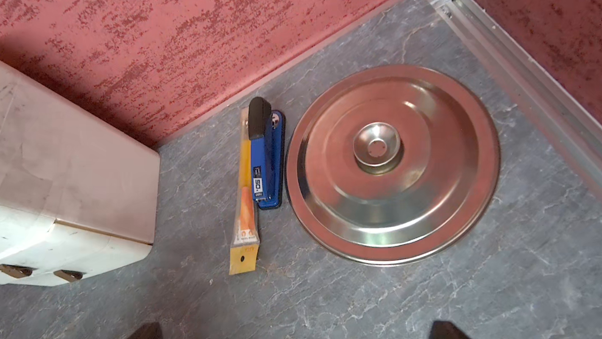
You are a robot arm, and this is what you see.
What distance separates the lid located at x=439, y=140 from the white box located at x=22, y=175? Roughly is fine. 50 centimeters
Test: the lid located at x=439, y=140 width greater than 10 centimeters? Yes
How far away from the viewer does the lid located at x=439, y=140 sit? Roughly is fine. 34 centimeters
